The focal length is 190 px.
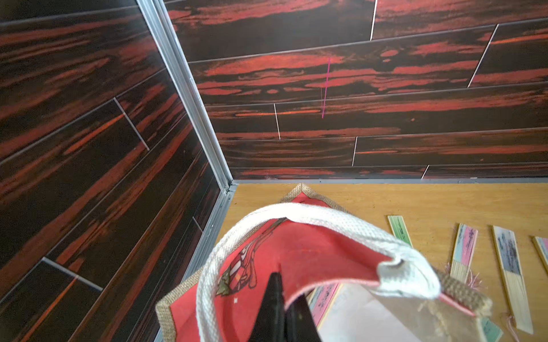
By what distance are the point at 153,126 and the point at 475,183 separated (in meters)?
0.874

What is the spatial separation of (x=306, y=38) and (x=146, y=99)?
0.363m

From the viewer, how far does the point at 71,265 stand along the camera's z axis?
0.288 m

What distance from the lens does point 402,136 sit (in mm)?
522

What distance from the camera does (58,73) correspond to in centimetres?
27.0

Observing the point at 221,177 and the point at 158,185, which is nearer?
the point at 158,185

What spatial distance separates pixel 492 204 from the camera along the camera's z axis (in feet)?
1.663

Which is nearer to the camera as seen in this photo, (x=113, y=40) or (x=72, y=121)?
(x=72, y=121)

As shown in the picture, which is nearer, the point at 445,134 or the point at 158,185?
the point at 158,185

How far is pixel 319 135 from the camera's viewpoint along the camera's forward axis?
1.817ft

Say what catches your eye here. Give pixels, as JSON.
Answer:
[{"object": "white rope handle", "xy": [325, 219]}]

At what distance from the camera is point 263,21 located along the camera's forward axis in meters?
0.395

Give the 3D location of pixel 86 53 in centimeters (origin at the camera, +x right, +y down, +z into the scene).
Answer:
(-30.6, -17.7, 30.2)

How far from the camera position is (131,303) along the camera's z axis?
15.12 inches

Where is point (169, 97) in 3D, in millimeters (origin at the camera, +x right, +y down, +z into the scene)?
(-276, -176, 477)

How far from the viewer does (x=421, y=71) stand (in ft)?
1.377

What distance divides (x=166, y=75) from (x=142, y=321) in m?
0.520

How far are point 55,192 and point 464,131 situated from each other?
2.718 feet
